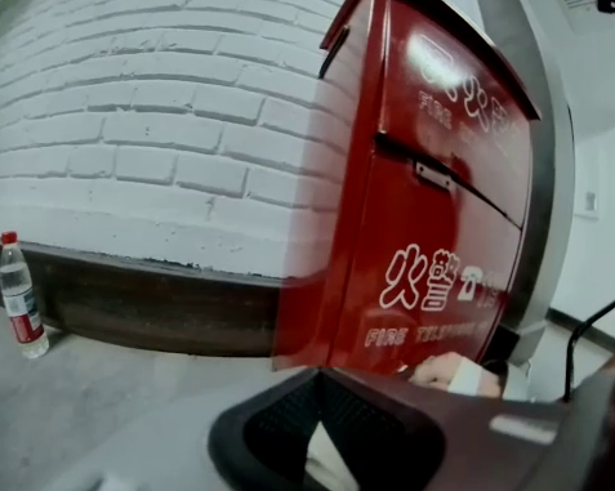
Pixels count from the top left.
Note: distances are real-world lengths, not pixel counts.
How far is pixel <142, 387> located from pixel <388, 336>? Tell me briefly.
Roughly 36.8 centimetres in a straight line.
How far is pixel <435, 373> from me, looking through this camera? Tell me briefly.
About 12.0 centimetres from the camera.
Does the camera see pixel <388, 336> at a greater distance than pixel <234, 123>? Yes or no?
no
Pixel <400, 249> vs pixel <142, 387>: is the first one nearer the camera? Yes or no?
yes
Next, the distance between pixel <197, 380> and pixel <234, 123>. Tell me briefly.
About 44.7 centimetres apart.
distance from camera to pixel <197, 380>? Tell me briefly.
Roughly 25.7 centimetres from the viewpoint.
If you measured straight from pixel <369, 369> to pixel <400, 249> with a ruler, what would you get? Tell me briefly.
The distance is about 11.7 centimetres.
